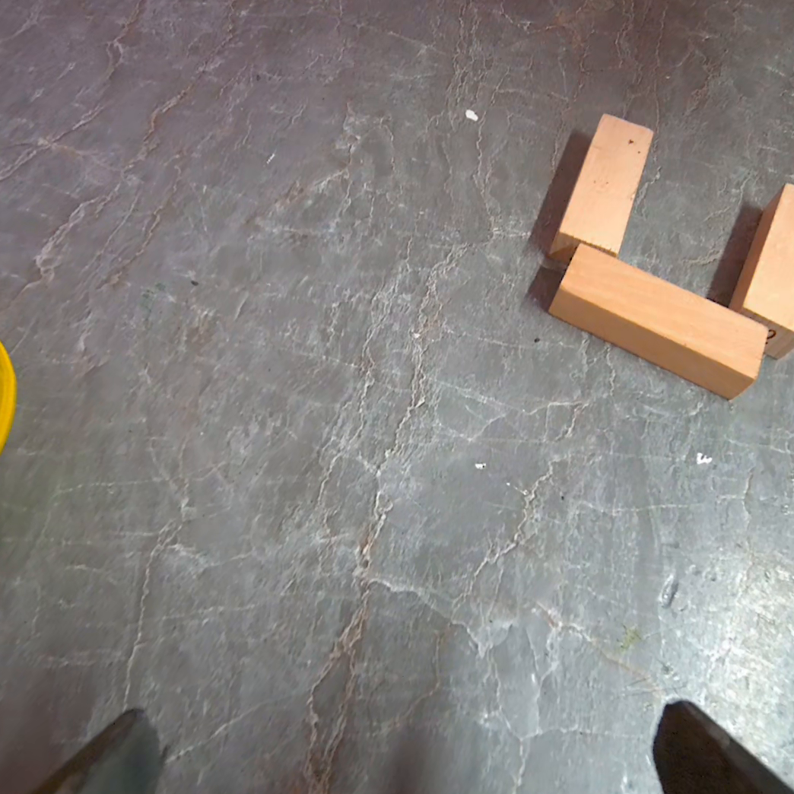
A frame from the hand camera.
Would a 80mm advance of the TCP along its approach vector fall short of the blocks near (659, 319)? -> Yes
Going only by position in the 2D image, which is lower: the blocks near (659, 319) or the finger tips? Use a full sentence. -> The finger tips are lower in the 2D image.
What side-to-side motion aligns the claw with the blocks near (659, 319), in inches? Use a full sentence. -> Measured left/right from the fingertips, the blocks near (659, 319) sits 4in right.
